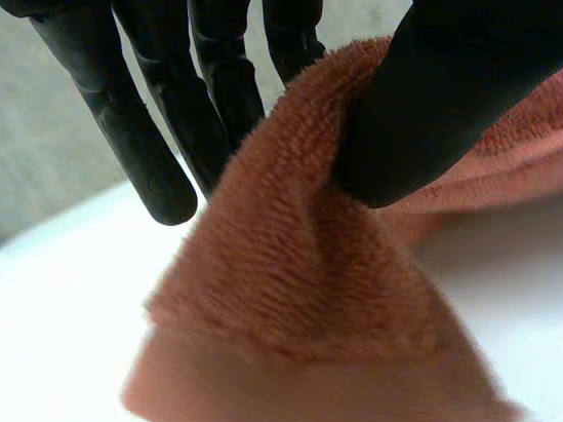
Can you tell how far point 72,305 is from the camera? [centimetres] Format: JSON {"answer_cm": 37.2}
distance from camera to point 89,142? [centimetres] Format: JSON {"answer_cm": 67.6}
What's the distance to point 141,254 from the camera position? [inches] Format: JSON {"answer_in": 16.3}
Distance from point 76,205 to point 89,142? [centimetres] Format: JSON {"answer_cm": 11.4}
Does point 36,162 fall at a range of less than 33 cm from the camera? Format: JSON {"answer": false}
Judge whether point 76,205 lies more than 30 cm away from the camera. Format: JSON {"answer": true}
